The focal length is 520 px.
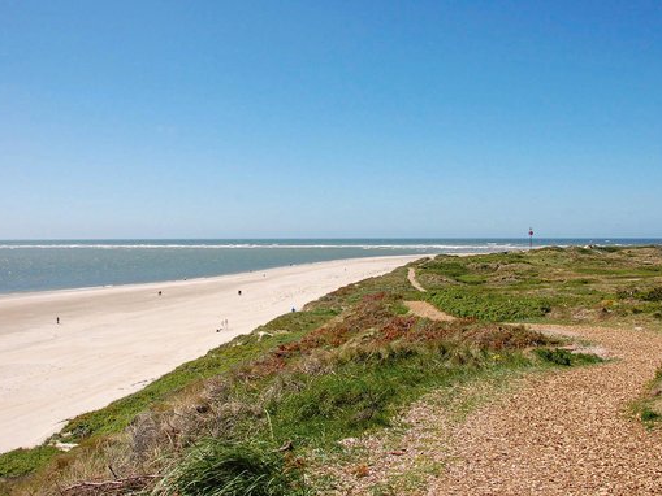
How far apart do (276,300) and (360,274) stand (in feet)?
85.5

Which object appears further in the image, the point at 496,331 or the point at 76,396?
the point at 76,396

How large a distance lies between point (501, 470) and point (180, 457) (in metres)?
5.23

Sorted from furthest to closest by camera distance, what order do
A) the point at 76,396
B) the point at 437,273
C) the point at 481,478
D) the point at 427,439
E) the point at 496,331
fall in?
the point at 437,273, the point at 76,396, the point at 496,331, the point at 427,439, the point at 481,478

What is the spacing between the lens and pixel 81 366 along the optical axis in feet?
98.7

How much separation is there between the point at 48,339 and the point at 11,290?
126 feet

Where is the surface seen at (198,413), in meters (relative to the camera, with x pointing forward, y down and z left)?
(12.25, 3.94, 3.14)

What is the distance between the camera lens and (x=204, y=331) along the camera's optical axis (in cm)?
3974

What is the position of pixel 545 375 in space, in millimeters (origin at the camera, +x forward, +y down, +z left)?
(14469, 3623, -6059)

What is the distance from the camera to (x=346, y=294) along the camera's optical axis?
43.5m

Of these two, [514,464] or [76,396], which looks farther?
[76,396]

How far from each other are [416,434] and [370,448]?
1202 mm

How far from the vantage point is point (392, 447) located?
32.7ft

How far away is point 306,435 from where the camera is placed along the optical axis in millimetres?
10567

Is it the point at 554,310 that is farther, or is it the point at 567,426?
the point at 554,310

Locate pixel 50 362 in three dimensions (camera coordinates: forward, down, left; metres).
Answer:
(31.46, 7.00, 17.05)

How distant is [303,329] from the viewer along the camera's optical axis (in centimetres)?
2942

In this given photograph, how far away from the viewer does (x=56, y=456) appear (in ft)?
45.3

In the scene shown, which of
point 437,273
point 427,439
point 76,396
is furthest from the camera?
point 437,273

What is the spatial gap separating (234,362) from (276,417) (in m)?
10.6

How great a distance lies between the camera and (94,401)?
23.1 m

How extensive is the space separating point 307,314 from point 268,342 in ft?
26.0

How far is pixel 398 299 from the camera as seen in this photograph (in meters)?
34.7
